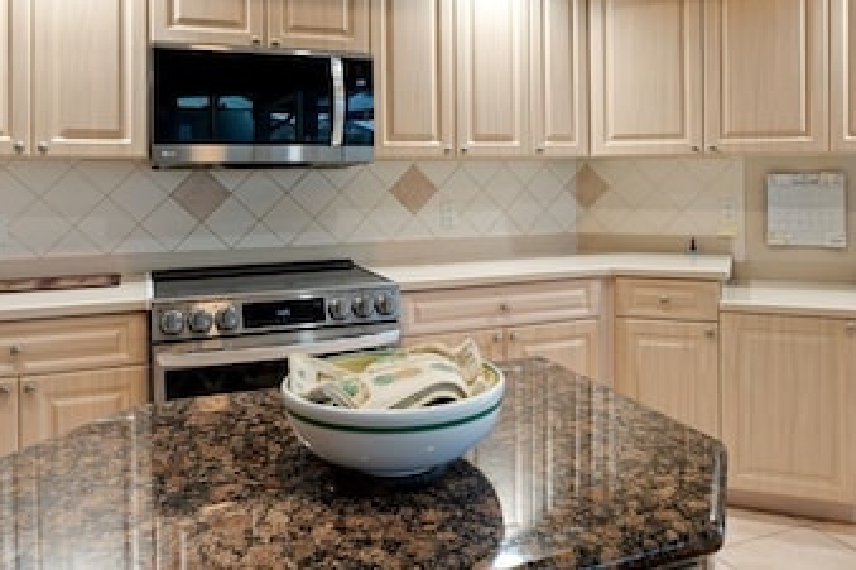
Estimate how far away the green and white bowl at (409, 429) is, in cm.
98.2
